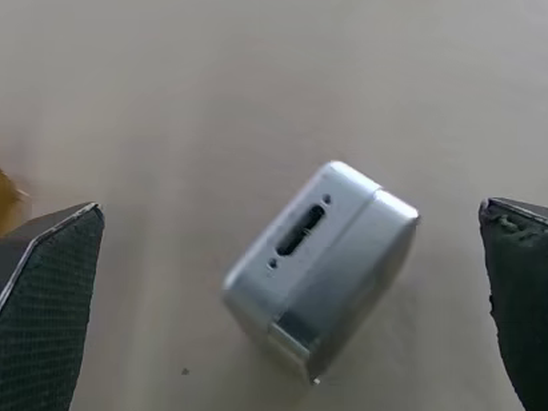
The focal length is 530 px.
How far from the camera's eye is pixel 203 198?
0.510 ft

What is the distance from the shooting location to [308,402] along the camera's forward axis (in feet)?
0.412

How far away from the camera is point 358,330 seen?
0.129 m

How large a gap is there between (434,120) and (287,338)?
86 millimetres

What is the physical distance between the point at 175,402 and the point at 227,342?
0.74 inches

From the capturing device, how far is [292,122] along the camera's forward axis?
165 millimetres

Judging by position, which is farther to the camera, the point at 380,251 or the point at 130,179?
the point at 130,179

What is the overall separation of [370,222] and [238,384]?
0.052m

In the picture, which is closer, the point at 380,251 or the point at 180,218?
the point at 380,251

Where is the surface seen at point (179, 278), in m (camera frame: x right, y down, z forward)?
(-0.026, 0.019, 0.144)

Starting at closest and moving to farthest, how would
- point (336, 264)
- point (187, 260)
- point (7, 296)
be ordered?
point (7, 296) < point (336, 264) < point (187, 260)

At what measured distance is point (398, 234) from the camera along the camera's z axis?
4.42 inches

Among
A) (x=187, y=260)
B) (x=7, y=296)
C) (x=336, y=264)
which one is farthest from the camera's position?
(x=187, y=260)

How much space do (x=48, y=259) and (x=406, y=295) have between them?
0.276 ft

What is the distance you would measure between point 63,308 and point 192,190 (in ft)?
0.265

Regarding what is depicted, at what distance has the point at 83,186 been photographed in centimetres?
16.0

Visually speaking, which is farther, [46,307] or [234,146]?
[234,146]

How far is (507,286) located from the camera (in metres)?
0.091

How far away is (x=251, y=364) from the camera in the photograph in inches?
5.19

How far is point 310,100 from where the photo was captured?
16.8 centimetres

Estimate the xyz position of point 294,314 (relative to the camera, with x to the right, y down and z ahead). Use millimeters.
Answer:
(4, 22, 108)

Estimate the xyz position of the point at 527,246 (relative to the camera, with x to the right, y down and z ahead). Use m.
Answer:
(0.039, 0.006, 0.084)

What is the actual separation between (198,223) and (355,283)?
2.30 inches
